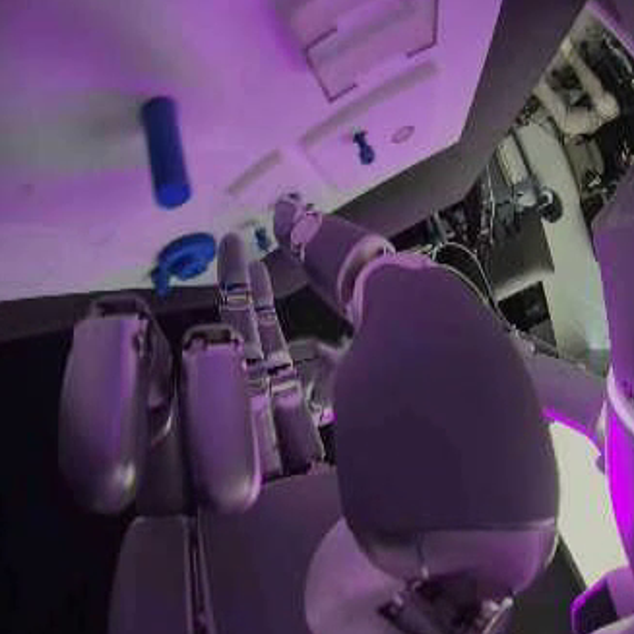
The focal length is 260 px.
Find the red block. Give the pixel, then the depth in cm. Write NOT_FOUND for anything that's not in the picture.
NOT_FOUND
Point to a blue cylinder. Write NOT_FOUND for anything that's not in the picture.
(165, 150)
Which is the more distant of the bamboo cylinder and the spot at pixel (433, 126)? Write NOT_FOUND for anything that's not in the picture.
NOT_FOUND
